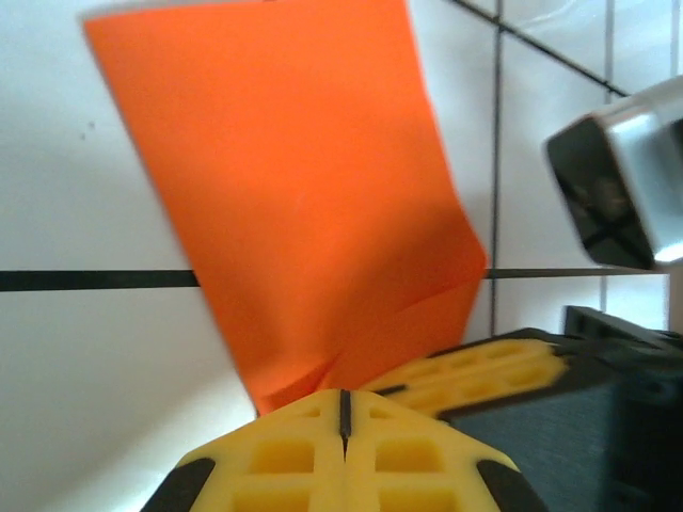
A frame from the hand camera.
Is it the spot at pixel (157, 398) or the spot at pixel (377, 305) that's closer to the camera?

the spot at pixel (157, 398)

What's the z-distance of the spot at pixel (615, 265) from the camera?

around 4.8 in

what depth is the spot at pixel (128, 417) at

around 3.6 in

